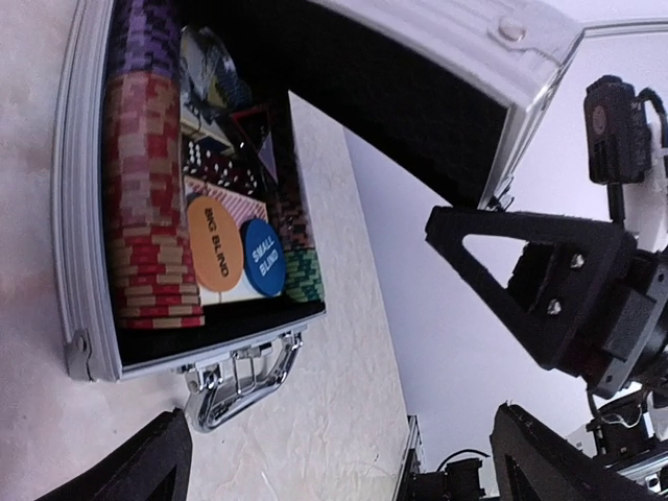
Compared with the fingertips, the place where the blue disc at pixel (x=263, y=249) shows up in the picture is higher.
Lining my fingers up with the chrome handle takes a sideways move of 0.055 metres to the left.
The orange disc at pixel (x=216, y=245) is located 0.114 metres from the end effector's fingertips.
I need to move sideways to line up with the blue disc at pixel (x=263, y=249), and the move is 0.044 metres to the left.
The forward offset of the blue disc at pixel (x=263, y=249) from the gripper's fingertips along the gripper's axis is 0.138 metres.
